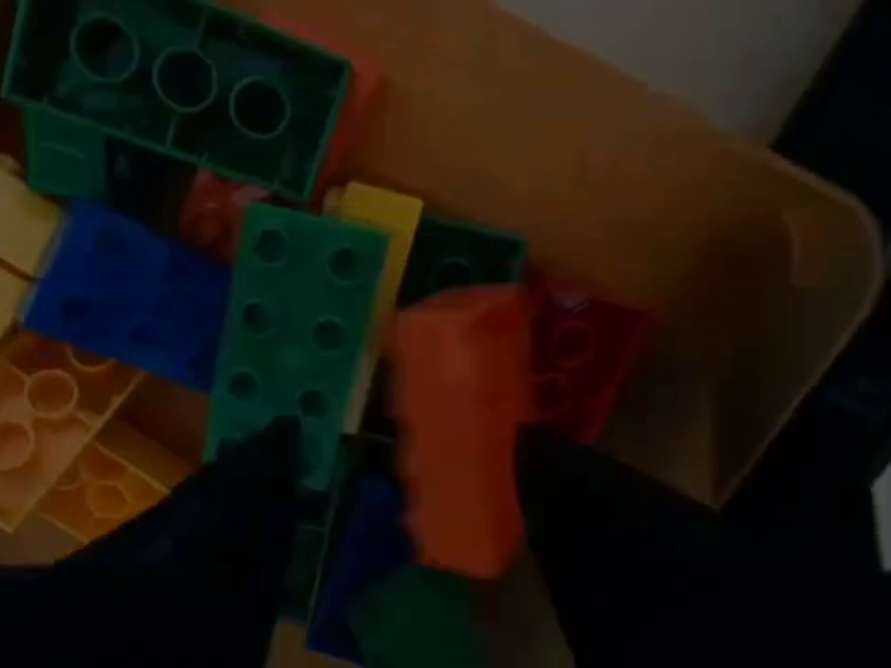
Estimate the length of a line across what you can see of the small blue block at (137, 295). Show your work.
Real size ≈ 3.1 cm
Opposite edges: (113, 356), (161, 236)
Size in pixels = √((161 - 113)² + (356 - 236)²) = 129 px
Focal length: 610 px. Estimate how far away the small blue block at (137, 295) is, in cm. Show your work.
Depth = focal length × real size / size in pixels = 610 × 3.1 / 129 = 14.7 cm
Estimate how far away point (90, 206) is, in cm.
13.7
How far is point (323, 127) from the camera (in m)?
0.134
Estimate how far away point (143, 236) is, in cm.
14.0
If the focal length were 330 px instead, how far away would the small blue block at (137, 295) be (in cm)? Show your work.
Depth = focal length × real size / size in pixels = 330 × 3.1 / 129 = 7.9 cm
